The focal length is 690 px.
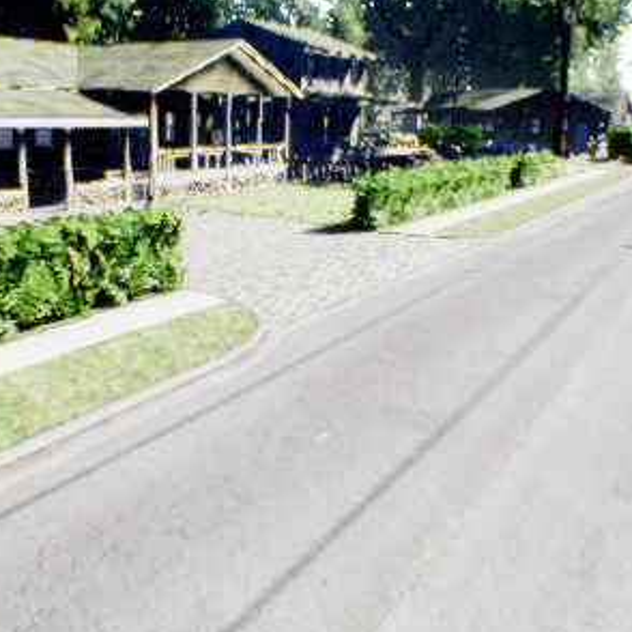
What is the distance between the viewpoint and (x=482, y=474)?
8039 mm

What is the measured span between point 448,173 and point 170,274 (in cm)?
1604

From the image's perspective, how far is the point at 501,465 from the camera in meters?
8.27

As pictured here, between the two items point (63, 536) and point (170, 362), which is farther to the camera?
point (170, 362)

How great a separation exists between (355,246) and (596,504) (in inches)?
540

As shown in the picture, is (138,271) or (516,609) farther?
(138,271)

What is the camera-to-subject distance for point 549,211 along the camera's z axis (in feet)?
96.6

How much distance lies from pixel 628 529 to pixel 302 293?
29.1ft

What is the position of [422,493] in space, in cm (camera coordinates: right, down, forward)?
(108, 187, 754)

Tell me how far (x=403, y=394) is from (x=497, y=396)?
53.1 inches

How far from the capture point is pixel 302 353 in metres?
11.4

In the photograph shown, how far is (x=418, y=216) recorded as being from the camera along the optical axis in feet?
83.3

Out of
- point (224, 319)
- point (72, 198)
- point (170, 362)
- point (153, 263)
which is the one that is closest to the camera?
point (170, 362)

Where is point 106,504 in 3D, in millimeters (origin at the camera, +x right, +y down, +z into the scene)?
(-2154, 1901, 6832)

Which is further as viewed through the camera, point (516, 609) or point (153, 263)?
point (153, 263)

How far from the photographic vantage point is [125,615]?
211 inches

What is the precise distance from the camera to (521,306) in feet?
49.5

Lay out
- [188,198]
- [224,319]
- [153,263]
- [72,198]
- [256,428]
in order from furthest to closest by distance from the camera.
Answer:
1. [188,198]
2. [72,198]
3. [153,263]
4. [224,319]
5. [256,428]

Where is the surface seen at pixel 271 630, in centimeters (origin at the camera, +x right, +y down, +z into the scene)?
(-37, 243, 539)

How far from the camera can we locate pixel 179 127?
35457mm

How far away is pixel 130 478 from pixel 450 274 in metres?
12.0

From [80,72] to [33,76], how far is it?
3.39 meters

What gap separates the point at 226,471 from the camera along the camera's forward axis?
763 cm
